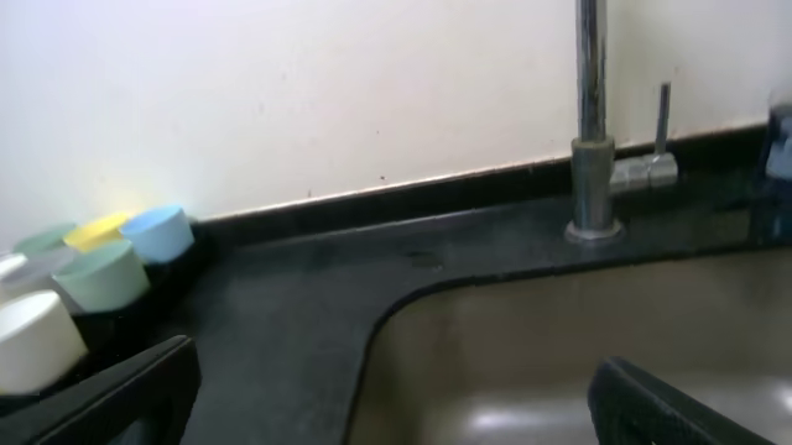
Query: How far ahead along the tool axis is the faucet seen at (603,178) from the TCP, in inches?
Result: 11.5 inches
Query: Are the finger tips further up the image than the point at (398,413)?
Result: yes
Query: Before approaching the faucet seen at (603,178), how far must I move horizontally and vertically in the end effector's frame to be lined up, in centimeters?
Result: 19.4 centimeters right, 6.9 centimeters down
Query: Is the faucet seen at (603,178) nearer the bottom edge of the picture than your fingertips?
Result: no
